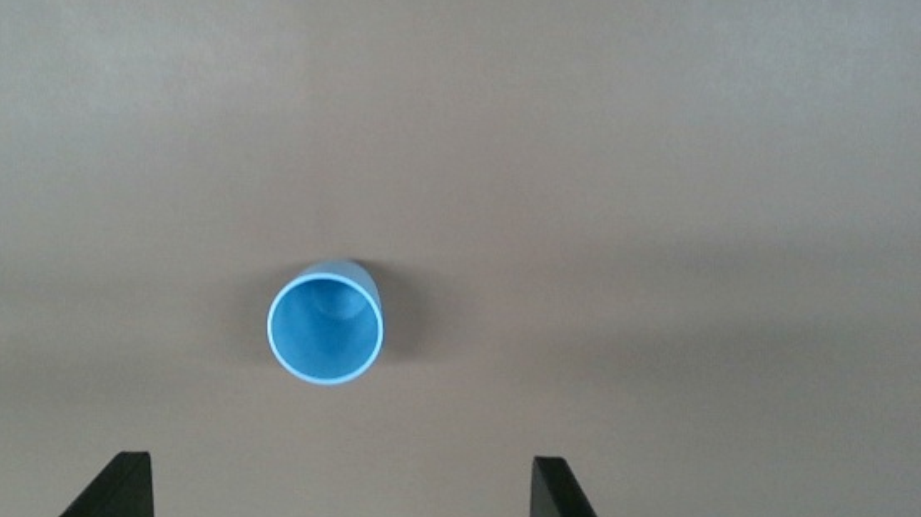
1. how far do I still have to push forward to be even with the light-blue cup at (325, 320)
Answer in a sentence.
The axial distance from the jaws to the light-blue cup at (325, 320) is 36.7 centimeters.
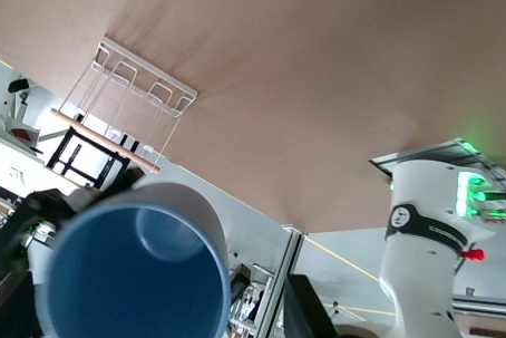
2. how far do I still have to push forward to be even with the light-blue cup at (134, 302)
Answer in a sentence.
The axial distance from the jaws to the light-blue cup at (134, 302) is 6.6 centimeters.
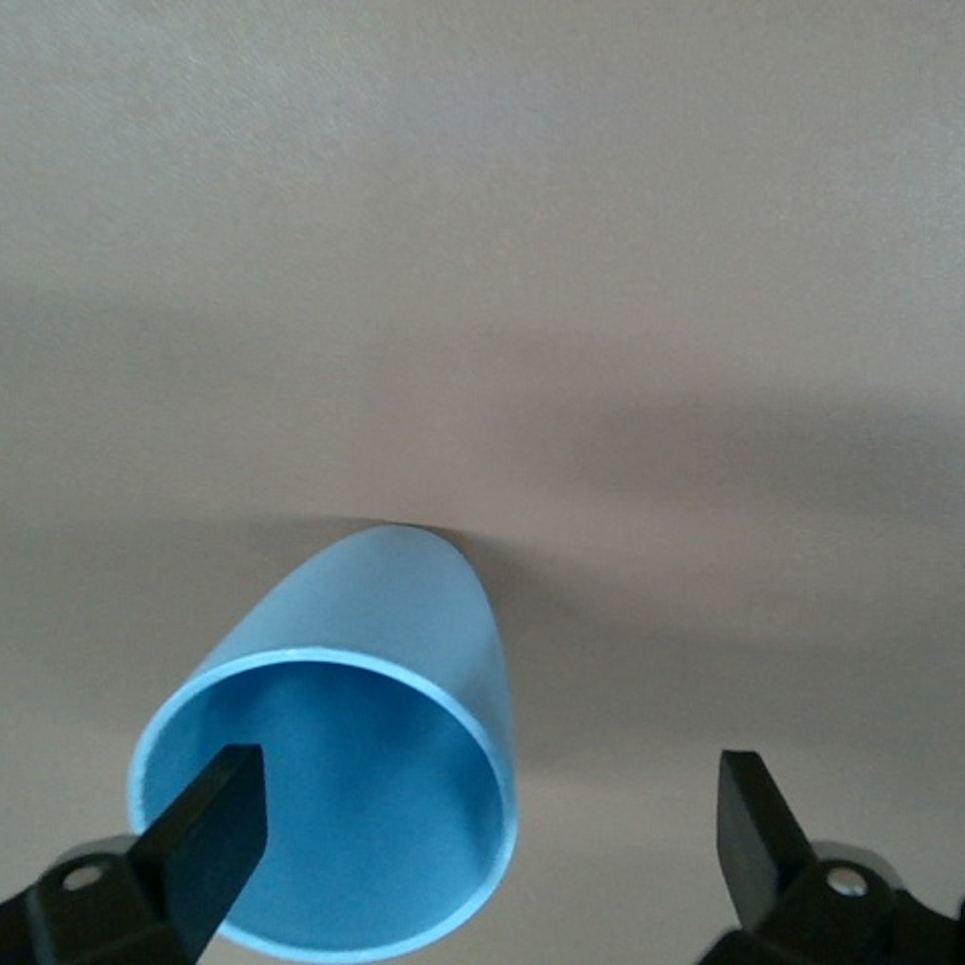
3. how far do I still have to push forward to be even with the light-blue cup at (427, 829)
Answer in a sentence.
The axial distance from the jaws to the light-blue cup at (427, 829) is 2.9 centimeters.
